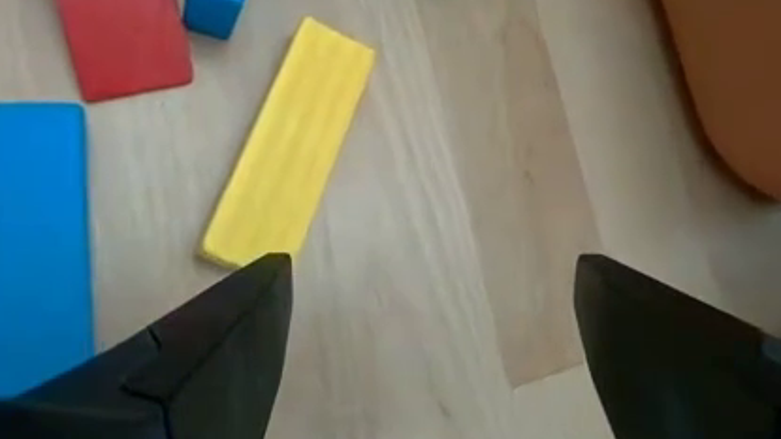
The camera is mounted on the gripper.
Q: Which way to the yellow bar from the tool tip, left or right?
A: Left.
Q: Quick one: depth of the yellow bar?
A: 16.3 cm.
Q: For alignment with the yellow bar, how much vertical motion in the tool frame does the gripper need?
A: 0.6 cm up.
